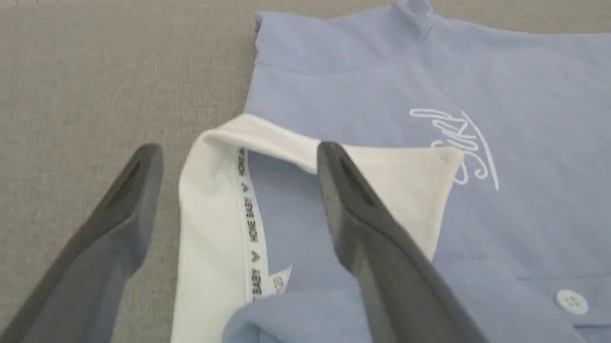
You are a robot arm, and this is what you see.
Weighing pixel 433,124 against pixel 581,72 for camera distance, the nearer is pixel 433,124.
Straight-line distance, pixel 344,108 to pixel 73,132: 17.9 centimeters.
Of the two, pixel 414,63 and pixel 305,136, the farther is pixel 414,63.
The camera sees pixel 73,132 at a depth of 23.4 centimeters.
Going straight from pixel 350,25 to pixel 414,63 covers 5.7 centimeters.
Pixel 344,108 sits 26.6 centimeters from the camera.
The real-world distance between pixel 433,124 and pixel 581,72 is approximately 13.6 centimeters.
The photo places pixel 350,25 at a depth of 31.1 centimeters.
